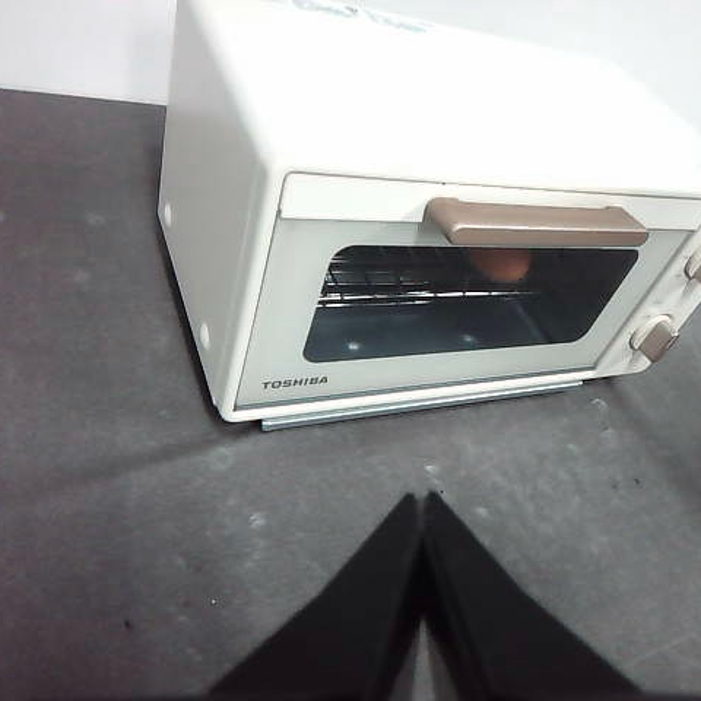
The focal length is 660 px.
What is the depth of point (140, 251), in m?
0.515
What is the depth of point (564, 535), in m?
0.452
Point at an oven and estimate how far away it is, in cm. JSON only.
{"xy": [384, 119], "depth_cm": 34.0}
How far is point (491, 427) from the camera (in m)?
0.504
